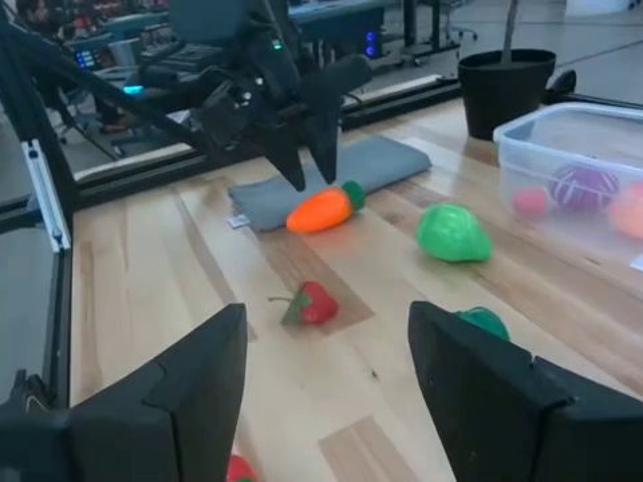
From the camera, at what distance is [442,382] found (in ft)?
0.299

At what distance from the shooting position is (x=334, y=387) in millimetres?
288

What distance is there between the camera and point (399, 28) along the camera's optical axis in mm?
5244

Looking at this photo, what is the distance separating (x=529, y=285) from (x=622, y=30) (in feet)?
18.289

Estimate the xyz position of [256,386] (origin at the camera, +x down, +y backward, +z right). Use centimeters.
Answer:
(9.9, -29.4, -4.5)

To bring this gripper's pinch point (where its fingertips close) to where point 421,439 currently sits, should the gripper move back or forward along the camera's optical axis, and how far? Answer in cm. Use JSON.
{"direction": "forward", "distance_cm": 14.2}

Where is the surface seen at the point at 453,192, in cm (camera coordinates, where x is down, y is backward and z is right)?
(-5.5, -50.6, 14.8)

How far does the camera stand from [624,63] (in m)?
3.772

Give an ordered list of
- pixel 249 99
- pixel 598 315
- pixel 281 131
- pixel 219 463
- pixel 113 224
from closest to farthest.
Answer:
pixel 219 463
pixel 598 315
pixel 249 99
pixel 281 131
pixel 113 224

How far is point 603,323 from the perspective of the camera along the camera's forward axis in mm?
315

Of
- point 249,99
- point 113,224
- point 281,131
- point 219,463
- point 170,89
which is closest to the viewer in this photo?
point 219,463

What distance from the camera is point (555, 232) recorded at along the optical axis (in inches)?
16.03

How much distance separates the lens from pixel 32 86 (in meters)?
0.501

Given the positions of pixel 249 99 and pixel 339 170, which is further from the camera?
pixel 339 170

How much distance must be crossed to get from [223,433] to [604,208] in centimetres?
36.6

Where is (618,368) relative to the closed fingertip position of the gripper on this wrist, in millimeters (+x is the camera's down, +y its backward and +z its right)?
(60, -172, 181)

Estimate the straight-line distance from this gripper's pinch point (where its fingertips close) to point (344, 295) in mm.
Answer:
261

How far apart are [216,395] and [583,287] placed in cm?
34.8

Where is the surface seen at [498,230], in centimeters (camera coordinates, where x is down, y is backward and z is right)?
(-1.0, -42.8, 16.8)

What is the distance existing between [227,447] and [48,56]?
0.570 metres

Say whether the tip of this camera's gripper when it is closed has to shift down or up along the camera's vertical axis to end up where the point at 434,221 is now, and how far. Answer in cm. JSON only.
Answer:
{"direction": "up", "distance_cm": 3.6}

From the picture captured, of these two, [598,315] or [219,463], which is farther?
[598,315]

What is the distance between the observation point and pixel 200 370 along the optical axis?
0.070m

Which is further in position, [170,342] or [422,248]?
[422,248]

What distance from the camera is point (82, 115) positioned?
3.525 metres

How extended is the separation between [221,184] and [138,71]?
574 millimetres

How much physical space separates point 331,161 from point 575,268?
0.228m
